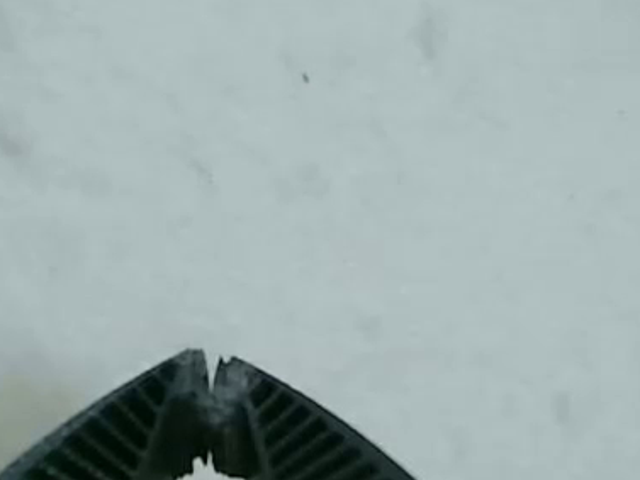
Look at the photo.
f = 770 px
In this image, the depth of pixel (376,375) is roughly 224 mm.
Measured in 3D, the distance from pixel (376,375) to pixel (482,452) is 38 mm.
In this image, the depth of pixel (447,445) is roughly 226 mm.
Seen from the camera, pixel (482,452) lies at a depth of 229 mm.
